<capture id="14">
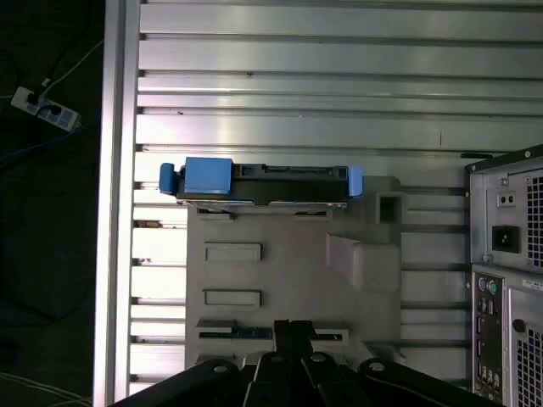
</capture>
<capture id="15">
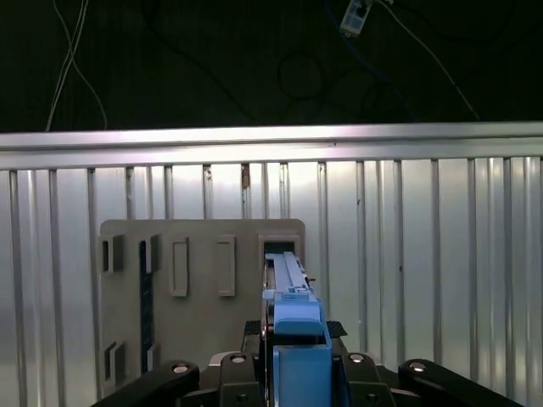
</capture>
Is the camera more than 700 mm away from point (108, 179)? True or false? false
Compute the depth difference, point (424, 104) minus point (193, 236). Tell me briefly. Close to 860 mm.
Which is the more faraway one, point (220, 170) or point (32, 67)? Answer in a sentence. Point (32, 67) is deeper.
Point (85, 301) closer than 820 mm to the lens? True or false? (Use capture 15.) true
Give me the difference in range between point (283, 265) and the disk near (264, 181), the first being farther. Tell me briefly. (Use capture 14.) Close to 144 mm.
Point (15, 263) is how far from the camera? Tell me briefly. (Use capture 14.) 1164 mm from the camera.
